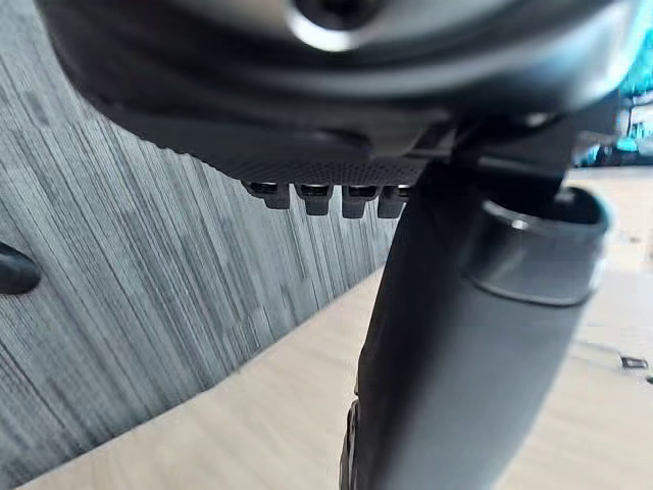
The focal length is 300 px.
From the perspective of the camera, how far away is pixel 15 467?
49.9 centimetres

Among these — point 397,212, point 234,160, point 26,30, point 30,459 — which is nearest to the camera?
point 234,160

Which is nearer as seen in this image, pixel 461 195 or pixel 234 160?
pixel 461 195

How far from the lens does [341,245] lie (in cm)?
103.7

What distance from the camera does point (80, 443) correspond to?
0.569 m

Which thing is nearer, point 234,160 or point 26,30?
point 234,160

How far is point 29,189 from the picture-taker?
47.6cm

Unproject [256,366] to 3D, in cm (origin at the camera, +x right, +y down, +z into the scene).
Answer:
(-21.8, 27.6, 79.2)

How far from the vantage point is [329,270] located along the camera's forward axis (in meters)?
1.010

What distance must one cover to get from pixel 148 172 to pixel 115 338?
0.331 meters

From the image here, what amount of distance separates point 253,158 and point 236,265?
74.4 cm

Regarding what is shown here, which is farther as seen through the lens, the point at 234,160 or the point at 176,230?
the point at 176,230

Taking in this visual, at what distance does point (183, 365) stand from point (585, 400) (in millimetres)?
805

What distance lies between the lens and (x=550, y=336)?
44 millimetres

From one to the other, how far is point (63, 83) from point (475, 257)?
2.316 feet

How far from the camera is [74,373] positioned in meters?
0.553

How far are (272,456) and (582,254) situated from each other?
636mm

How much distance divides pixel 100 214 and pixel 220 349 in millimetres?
398

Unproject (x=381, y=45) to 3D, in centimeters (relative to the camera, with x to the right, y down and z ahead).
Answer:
(0.5, -2.7, 3.8)

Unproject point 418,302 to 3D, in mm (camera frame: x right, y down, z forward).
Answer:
(14, 7, 52)

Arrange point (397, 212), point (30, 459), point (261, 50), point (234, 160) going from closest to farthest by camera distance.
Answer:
1. point (261, 50)
2. point (234, 160)
3. point (397, 212)
4. point (30, 459)

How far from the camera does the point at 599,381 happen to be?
1.814 feet

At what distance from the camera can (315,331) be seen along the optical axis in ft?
2.942
